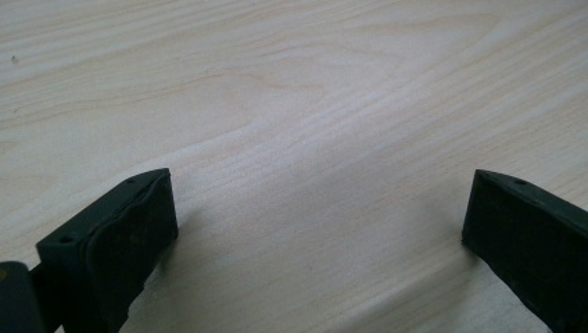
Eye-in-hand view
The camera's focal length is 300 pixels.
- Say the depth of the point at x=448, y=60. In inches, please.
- 5.3 in
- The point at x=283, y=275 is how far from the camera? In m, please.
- 0.094 m
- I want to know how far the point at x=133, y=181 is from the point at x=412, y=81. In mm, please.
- 114 mm
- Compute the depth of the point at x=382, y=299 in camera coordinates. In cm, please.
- 9.1 cm
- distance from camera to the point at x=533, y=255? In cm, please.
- 6.6 cm
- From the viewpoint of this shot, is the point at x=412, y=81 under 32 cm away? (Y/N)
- Y
